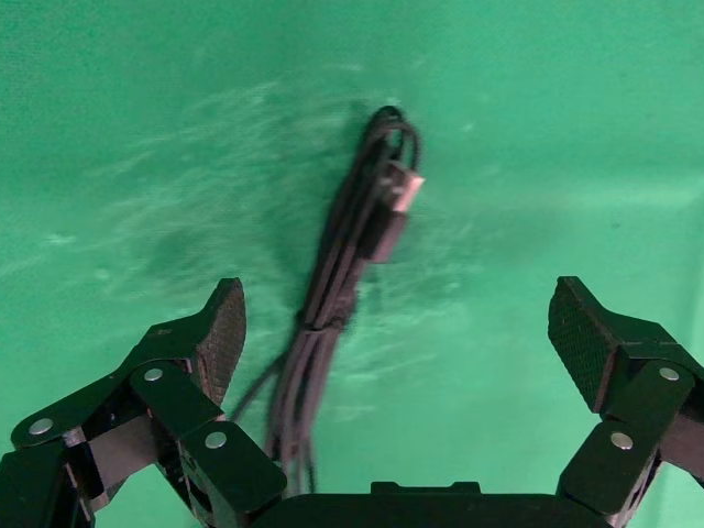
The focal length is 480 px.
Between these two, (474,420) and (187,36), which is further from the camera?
(474,420)

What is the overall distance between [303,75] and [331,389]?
0.113 metres

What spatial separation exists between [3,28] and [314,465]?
0.582 ft

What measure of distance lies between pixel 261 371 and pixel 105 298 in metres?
0.059

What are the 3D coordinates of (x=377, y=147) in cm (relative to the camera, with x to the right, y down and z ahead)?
(0.9, -3.9, 16.0)

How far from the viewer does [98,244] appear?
0.512ft

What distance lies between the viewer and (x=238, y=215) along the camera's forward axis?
0.162 metres

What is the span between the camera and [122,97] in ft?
0.484

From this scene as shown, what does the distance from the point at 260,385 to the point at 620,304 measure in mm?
154

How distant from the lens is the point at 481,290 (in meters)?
0.187

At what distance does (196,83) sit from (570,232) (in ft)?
0.483

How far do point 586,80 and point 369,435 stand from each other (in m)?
0.160

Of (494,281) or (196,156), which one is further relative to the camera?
(494,281)

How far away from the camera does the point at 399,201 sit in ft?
0.523

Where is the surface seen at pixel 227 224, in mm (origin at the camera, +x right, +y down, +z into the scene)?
(-42, -13, 162)

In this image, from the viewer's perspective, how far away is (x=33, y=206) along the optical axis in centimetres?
15.0

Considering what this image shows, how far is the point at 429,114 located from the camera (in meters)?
0.166

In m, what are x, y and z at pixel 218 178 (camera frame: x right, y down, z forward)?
(-0.043, -0.028, 0.158)

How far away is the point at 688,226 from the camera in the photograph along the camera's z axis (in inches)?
7.82

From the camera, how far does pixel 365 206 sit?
162 mm
